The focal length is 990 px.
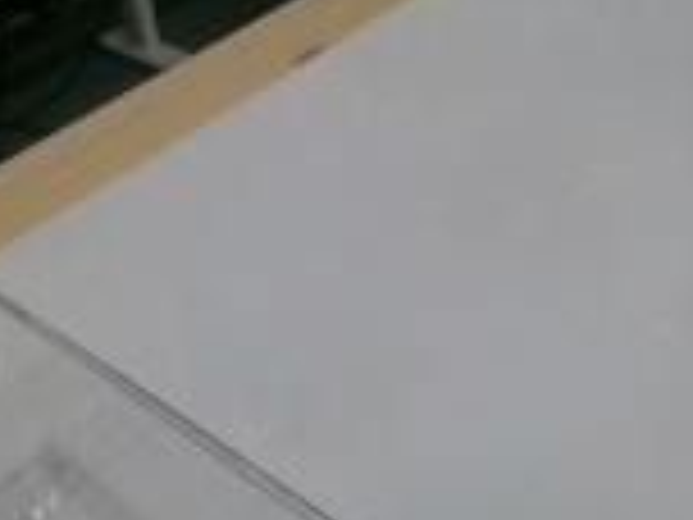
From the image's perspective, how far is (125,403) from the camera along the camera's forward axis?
0.279m

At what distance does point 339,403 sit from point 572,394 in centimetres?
8.6

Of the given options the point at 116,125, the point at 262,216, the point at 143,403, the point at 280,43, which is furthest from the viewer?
the point at 280,43

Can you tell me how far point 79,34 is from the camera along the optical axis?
7.559ft

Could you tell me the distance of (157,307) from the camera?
426 mm

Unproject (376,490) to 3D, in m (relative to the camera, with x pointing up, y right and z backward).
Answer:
(-0.080, 0.010, -0.341)

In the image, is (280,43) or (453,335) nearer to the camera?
(453,335)

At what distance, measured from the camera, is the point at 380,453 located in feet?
1.160

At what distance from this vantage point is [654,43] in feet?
1.868

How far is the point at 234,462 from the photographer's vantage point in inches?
9.99

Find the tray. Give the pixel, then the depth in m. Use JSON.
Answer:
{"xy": [280, 504], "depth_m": 0.244}

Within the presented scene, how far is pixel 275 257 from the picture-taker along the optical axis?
448mm

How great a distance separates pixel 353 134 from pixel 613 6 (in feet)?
0.639

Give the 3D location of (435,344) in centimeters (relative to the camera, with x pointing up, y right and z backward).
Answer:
(-3.4, 3.5, -39.6)

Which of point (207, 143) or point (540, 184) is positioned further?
point (207, 143)

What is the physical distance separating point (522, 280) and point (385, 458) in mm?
111

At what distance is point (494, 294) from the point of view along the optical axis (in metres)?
0.416
